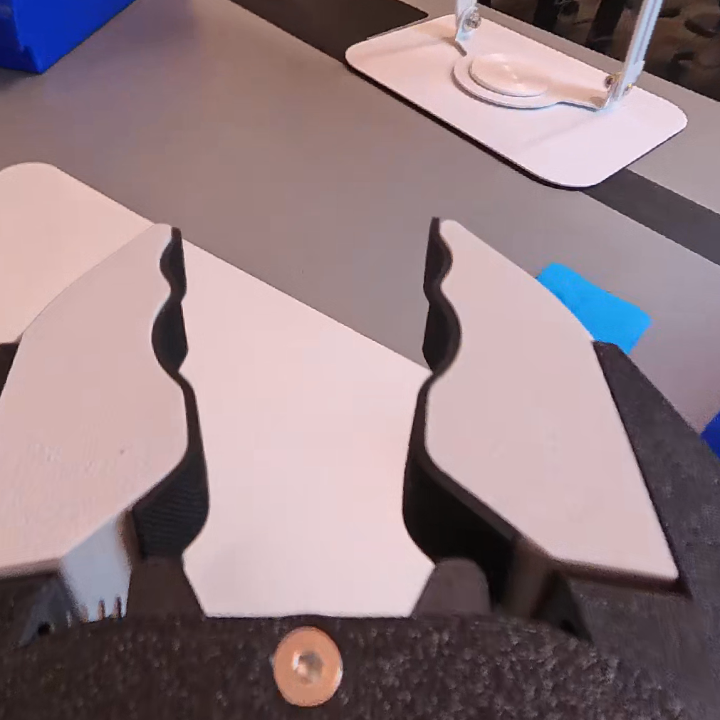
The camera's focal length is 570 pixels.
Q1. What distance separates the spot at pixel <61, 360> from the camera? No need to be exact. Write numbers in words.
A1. three inches

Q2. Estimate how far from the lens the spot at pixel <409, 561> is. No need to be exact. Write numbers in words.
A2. eight inches

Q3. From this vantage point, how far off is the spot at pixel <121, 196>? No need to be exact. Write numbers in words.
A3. twelve inches

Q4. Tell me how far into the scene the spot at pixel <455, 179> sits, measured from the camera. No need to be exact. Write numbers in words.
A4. fourteen inches

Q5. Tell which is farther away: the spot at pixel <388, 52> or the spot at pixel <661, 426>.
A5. the spot at pixel <388, 52>

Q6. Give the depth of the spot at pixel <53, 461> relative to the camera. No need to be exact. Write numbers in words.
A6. three inches

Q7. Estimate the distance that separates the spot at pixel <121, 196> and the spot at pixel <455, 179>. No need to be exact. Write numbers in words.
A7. eight inches

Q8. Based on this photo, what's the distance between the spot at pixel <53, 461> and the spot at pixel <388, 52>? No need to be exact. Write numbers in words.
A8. eighteen inches

